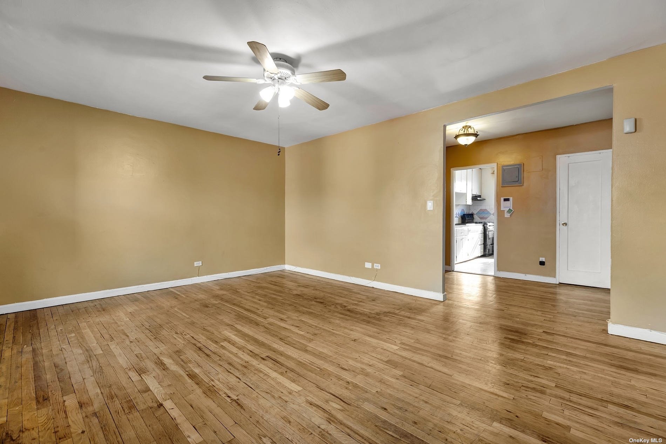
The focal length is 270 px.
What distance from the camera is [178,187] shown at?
15.8 ft

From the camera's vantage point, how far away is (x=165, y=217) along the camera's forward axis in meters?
4.67

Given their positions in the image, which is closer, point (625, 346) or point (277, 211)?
point (625, 346)

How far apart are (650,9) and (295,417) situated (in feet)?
12.8

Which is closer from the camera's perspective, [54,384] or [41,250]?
[54,384]

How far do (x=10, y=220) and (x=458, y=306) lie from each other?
232 inches

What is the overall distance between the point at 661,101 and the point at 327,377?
390 cm

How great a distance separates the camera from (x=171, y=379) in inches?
80.2

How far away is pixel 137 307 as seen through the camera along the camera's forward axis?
3.67 meters

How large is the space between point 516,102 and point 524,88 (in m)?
0.17

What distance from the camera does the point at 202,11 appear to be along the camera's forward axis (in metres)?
2.10

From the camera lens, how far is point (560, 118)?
442cm

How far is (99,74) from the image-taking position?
304cm

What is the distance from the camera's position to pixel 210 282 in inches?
199

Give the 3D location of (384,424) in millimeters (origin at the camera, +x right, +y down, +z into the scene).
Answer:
(297, 1167, 1573)

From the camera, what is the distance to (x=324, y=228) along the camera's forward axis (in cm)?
559

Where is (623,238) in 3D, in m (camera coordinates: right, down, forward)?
(2.90, 0.16, 2.73)

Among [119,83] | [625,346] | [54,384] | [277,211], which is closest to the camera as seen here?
[54,384]

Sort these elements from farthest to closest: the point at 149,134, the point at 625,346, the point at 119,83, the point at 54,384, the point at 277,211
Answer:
1. the point at 277,211
2. the point at 149,134
3. the point at 119,83
4. the point at 625,346
5. the point at 54,384

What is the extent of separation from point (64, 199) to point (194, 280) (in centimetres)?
218

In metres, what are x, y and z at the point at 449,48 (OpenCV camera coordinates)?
(1.09, -1.63, 2.57)

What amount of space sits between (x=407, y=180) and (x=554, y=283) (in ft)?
11.1

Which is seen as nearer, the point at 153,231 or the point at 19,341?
the point at 19,341
